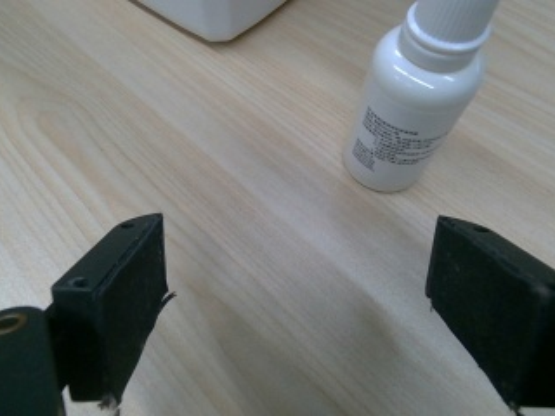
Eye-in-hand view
Input: Say which is more distant from the camera: point (16, 252) or point (489, 357).
Output: point (16, 252)
Input: Estimate depth: point (352, 149). Use cm. Digits only.
Output: 13.7
Input: What distance separates the bottle at (413, 104) from the camera? Use cm. Digits only.
Output: 10.4
Input: Which is nearer in depth, point (139, 39) or point (444, 387)?
Output: point (444, 387)
Input: I want the one farther from the camera, point (465, 342) or point (399, 200).
Output: point (399, 200)
